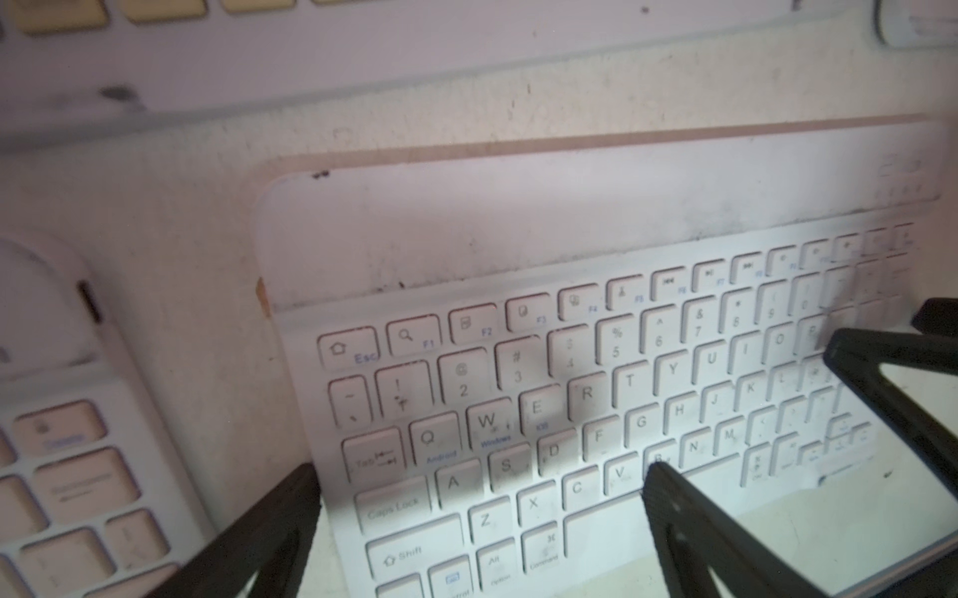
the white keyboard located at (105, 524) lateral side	Left
